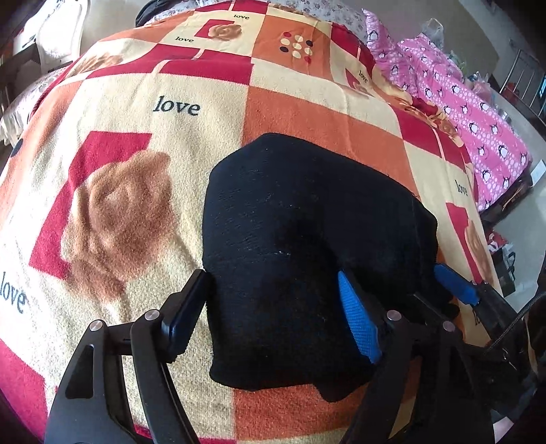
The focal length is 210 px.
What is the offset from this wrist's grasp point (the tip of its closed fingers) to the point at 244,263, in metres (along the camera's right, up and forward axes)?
(-0.012, 0.015, -0.031)

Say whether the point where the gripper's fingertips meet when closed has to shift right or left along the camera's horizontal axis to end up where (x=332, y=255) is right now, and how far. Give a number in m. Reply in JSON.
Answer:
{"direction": "right", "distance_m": 0.035}

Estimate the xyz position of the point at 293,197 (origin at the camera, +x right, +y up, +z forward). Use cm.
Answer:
(1.3, 1.4, 11.5)

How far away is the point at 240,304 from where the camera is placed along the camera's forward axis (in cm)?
9.2

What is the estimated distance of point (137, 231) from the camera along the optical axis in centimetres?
12.8

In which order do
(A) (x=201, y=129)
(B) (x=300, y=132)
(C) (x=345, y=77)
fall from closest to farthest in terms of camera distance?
(A) (x=201, y=129) < (B) (x=300, y=132) < (C) (x=345, y=77)

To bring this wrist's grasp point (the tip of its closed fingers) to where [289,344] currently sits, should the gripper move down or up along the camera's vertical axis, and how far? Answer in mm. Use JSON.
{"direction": "down", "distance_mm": 20}

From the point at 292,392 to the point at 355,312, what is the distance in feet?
0.224

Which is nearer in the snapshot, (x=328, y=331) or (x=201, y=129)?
(x=328, y=331)

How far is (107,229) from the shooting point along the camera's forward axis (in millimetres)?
120

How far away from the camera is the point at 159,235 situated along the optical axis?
0.132 meters

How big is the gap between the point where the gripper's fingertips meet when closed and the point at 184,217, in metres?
0.075

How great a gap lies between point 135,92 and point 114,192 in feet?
0.469

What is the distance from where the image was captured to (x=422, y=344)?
0.056 meters

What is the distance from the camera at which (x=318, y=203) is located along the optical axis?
12.0cm

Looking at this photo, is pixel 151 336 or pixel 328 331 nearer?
pixel 151 336

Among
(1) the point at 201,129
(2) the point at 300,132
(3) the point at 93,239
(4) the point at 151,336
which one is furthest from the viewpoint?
(2) the point at 300,132

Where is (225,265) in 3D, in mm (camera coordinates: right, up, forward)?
(-23, -21, 103)

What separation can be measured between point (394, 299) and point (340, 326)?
56mm

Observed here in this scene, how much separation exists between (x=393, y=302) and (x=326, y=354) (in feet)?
0.213

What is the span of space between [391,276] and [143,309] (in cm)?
15.8

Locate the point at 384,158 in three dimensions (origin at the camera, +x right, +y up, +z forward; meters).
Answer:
(0.156, 0.088, 0.248)

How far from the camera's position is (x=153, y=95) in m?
0.184

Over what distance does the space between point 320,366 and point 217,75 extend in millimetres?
301

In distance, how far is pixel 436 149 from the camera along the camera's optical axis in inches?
11.80

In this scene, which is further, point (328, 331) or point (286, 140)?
point (286, 140)

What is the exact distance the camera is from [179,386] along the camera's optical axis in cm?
8.4
